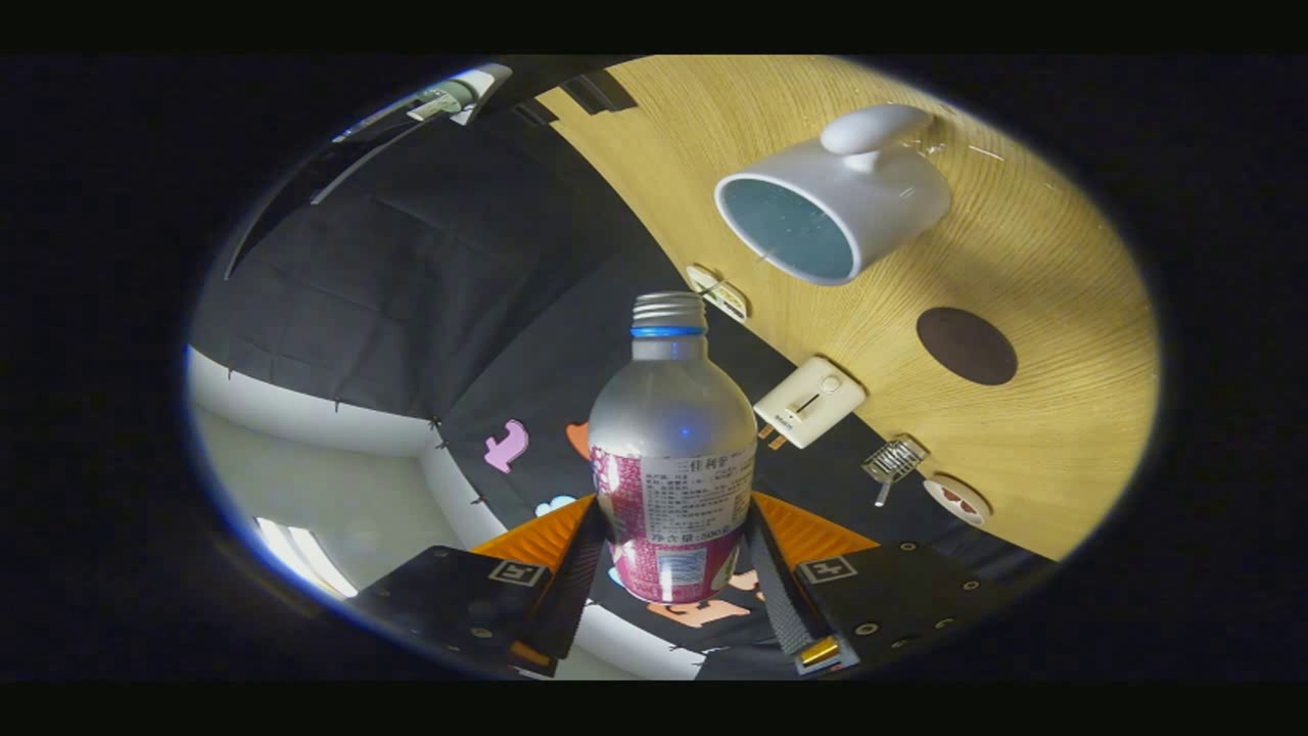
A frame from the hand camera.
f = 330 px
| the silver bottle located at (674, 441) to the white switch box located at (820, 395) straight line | 39.1 centimetres |
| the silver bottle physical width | 5.6 centimetres |
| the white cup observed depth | 6.3 centimetres |
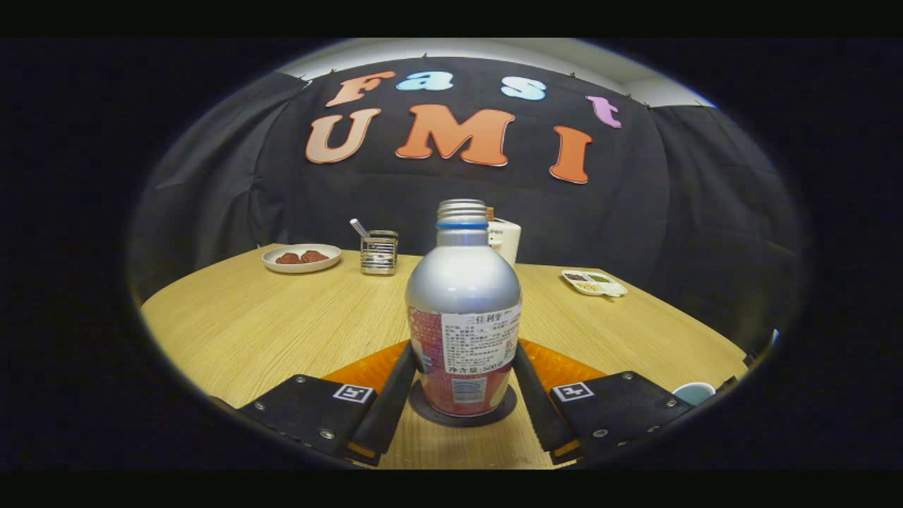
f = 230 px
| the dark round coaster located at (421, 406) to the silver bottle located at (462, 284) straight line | 11.9 centimetres |
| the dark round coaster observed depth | 13.7 centimetres |
